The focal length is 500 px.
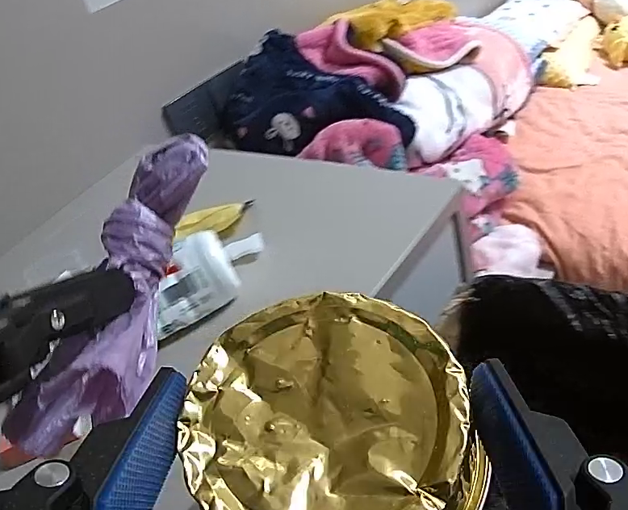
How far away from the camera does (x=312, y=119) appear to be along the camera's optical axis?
2.149 ft

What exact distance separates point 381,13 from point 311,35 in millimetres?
149

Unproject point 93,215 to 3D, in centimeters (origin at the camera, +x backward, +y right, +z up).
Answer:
(-56.9, -27.3, 4.8)

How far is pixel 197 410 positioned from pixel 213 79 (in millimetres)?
736

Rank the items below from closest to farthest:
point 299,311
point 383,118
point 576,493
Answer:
1. point 576,493
2. point 299,311
3. point 383,118

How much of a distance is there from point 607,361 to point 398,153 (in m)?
0.356

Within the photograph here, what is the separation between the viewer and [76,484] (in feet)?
0.234

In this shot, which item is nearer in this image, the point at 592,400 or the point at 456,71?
the point at 592,400

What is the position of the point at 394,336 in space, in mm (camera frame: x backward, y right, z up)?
(-111, 18, -19)

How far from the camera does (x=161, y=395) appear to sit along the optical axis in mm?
102

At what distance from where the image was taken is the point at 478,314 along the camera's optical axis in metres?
0.429

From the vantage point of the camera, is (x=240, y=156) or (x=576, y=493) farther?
(x=240, y=156)

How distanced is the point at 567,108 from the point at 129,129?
35.73 inches

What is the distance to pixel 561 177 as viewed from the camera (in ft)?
2.617

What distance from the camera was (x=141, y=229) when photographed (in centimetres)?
18.7

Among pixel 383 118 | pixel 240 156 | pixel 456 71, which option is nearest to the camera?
pixel 240 156

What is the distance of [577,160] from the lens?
2.696ft

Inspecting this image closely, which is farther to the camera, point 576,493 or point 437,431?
point 437,431

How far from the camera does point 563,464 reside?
73 mm

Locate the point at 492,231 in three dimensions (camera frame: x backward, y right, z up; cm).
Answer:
(-72.2, 27.2, 3.6)

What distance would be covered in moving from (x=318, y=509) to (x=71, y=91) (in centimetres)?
66.2

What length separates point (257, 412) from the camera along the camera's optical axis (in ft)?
0.354

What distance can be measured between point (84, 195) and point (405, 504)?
656 mm
